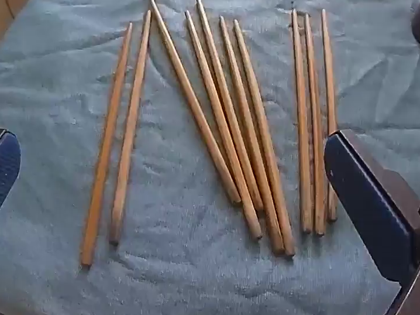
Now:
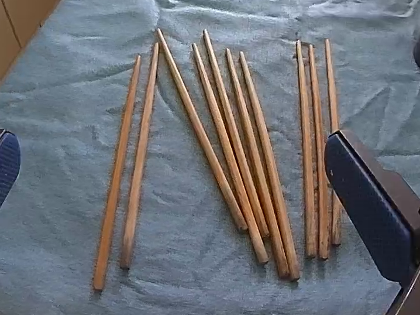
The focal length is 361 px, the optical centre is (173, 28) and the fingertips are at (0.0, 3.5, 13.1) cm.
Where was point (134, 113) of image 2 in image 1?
[125, 82]
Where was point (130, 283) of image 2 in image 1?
[119, 258]
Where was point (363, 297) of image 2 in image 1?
[359, 275]
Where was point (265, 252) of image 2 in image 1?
[259, 226]
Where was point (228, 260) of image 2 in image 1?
[220, 234]
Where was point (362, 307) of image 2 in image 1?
[358, 286]
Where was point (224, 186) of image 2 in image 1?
[217, 157]
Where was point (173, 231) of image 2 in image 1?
[163, 203]
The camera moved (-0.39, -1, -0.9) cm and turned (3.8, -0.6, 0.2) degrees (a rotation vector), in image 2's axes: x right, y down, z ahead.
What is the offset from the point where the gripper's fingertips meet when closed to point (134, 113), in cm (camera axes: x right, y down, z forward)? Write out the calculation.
Same point in image 1: (125, 82)
Lens distortion: small
Corrected for the turn = (125, 82) rotated by (-3.8, 0.6, -0.2) degrees = (129, 107)
Parallax in y = 107 − 113 = -6 px, too small to triangulate
Estimated depth ≈ 32.8 cm
Right of the camera ≈ -3.6 cm
Down from the camera ≈ 8.0 cm
Offset = (right, down, depth) − fingertips = (-3.6, 8.0, 32.8) − (0.0, 3.5, 13.1) = (-3.6, 4.5, 19.7) cm
Between the fingers? no
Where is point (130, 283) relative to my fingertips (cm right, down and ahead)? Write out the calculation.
Same point in image 1: (119, 258)
Lens distortion: too large to triangulate
Estimated depth ≈ 20.4 cm
Right of the camera ≈ -3.0 cm
Down from the camera ≈ 17.8 cm
Offset = (right, down, depth) − fingertips = (-3.0, 17.8, 20.4) − (0.0, 3.5, 13.1) = (-3.0, 14.3, 7.3) cm
Between the fingers? no
